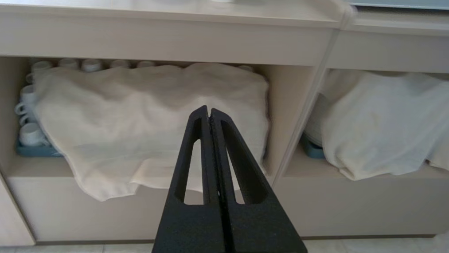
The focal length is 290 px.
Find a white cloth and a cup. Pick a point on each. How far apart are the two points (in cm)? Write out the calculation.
White cloth: at (114, 112), depth ≈ 83.9 cm
Cup: at (31, 134), depth ≈ 86.7 cm
Offset in the image plane ≈ 26.6 cm
Depth offset = 86.7 - 83.9 = 2.8 cm
Total distance = sqrt(offset in the image plane^2 + depth offset^2) = sqrt(26.6^2 + 2.8^2) = 26.7 cm
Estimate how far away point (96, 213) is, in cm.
96.8
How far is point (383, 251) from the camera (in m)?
1.18
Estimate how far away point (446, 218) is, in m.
1.13
